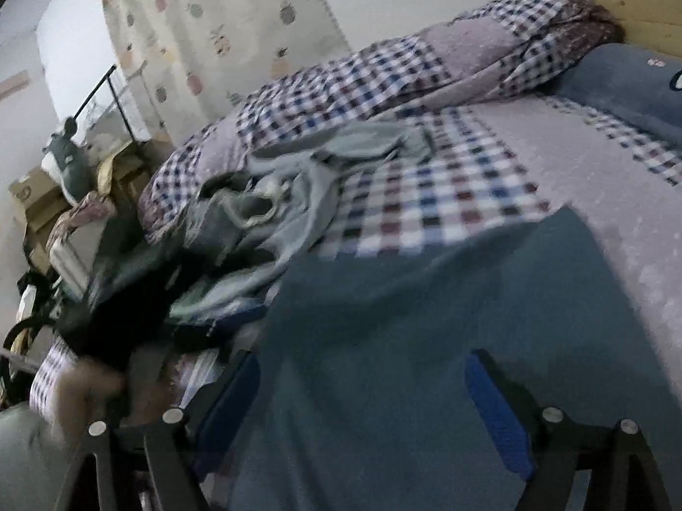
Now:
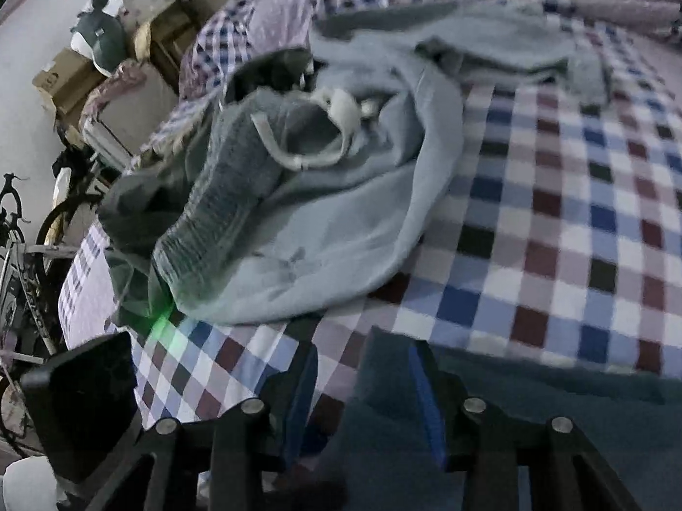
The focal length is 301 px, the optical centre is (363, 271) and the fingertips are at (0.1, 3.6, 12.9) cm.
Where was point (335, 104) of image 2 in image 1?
[268, 189]
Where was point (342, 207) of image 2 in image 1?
[277, 238]
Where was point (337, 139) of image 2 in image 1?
[271, 209]
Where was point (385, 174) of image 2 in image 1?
[298, 217]
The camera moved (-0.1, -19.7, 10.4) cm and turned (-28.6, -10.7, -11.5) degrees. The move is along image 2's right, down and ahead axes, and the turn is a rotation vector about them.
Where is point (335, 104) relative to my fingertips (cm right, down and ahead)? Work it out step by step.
Match in image 1: (268, 189)
Lens distortion: noticeable, but triangulation still works here
Without the rotation = (268, 189) rotated by (28.6, 10.7, 11.5) degrees = (348, -28)
Shift in y = -28 - 104 = -132 px
Pixels from centre = -28 - 271 = -299 px
Depth = (focal length * move down - pixels from centre * move ahead) / shift = (301 * (-19.7) - (-299) * 10.4) / (-132) = (-5929.7 - (-3109.6)) / (-132) = -2820.1 / (-132) = 21.4 cm
Right of the camera: about -2.3 cm
Down from the camera: about -13.5 cm
From the fingertips = (right, down, depth) - fingertips = (-2.3, -13.5, 21.4) - (0.1, 3.6, 12.9) = (-2.4, -17.1, 8.5) cm
Would closing now pinch that exact spot? no
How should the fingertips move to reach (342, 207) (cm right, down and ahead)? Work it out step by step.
Match in image 1: (277, 238)
Lens distortion: small
Without the rotation = (277, 238) rotated by (28.6, 10.7, 11.5) degrees = (351, 52)
Shift in y = 52 - 207 = -155 px
Pixels from centre = 52 - 271 = -219 px
Depth = (focal length * move down - pixels from centre * move ahead) / shift = (301 * (-19.7) - (-219) * 10.4) / (-155) = (-5929.7 - (-2277.6)) / (-155) = -3652.1 / (-155) = 23.6 cm
Right of the camera = (x - centre x) * depth / focal length = (342 - 363) * 23.6 / 301 = -1.6 cm
Down from the camera = (y - centre y) * depth / focal length = (207 - 271) * 23.6 / 301 = -5.0 cm
From the fingertips = (right, down, depth) - fingertips = (-1.6, -5.0, 23.6) - (0.1, 3.6, 12.9) = (-1.7, -8.6, 10.7) cm
Would closing now pinch that exact spot? no
